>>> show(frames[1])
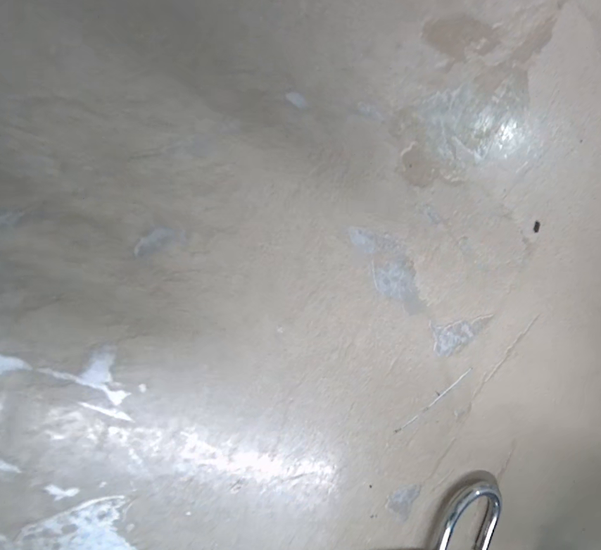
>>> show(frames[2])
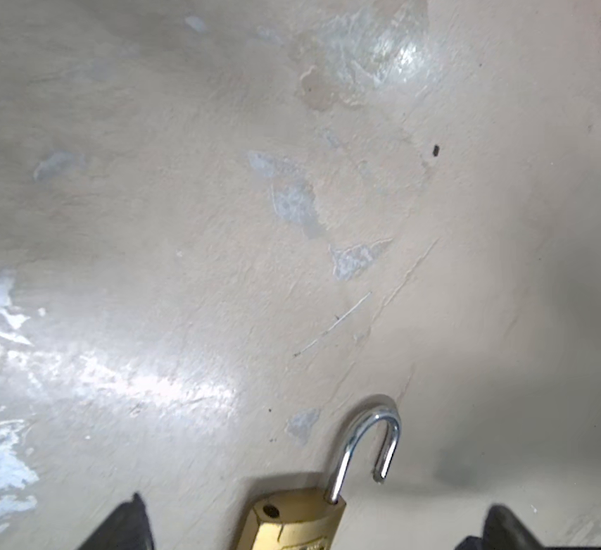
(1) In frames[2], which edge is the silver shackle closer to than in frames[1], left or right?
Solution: Left.
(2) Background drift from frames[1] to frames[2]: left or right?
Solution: Left.
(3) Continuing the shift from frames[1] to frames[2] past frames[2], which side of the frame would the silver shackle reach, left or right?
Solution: Left.
